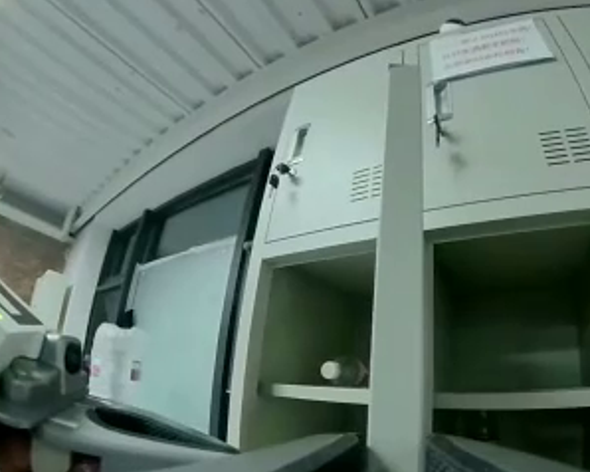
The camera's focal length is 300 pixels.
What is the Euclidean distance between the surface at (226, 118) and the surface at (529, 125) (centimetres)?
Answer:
They're about 195.3 cm apart.
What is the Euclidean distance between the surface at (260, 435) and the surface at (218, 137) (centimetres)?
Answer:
They're about 206.1 cm apart.
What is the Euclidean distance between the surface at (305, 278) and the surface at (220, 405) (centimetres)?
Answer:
They're about 114.4 cm apart.
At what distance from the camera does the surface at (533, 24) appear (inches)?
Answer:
About 15.8 in.
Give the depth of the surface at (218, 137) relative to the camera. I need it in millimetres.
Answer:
Close to 2184 mm.
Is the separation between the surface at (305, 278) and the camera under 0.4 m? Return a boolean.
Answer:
False
